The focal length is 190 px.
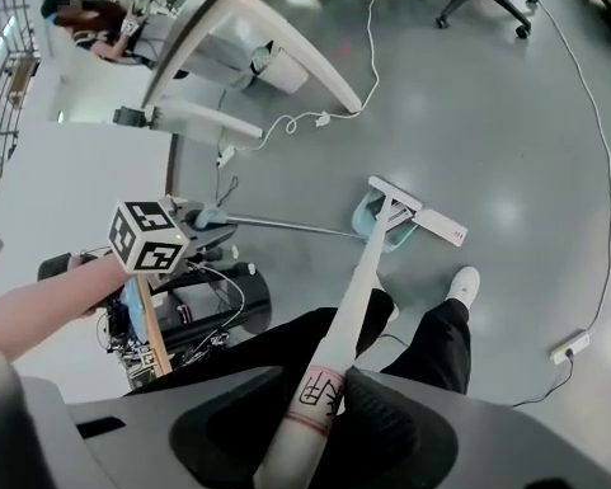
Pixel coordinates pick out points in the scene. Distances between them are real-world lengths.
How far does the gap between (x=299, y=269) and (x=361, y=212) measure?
485 millimetres

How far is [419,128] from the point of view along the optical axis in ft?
2.283

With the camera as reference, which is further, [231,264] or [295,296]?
[231,264]

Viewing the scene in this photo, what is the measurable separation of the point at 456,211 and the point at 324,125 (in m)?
0.785

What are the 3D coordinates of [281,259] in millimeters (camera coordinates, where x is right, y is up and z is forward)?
(-151, -94, 1190)

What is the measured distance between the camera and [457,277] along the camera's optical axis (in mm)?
593

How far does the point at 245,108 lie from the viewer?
1434 millimetres

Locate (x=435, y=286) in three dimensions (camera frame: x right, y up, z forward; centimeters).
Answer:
(52.4, -15.7, 67.0)

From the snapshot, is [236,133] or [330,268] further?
[236,133]

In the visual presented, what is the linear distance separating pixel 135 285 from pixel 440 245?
4.095 ft

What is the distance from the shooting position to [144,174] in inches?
90.90

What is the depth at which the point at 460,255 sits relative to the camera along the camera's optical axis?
0.614 meters

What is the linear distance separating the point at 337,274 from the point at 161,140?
3233 mm

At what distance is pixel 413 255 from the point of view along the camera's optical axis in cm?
72.8

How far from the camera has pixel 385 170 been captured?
79.7 cm

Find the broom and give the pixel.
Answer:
[351,309]

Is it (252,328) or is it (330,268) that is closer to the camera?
(330,268)

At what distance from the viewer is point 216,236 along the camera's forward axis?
31.0cm
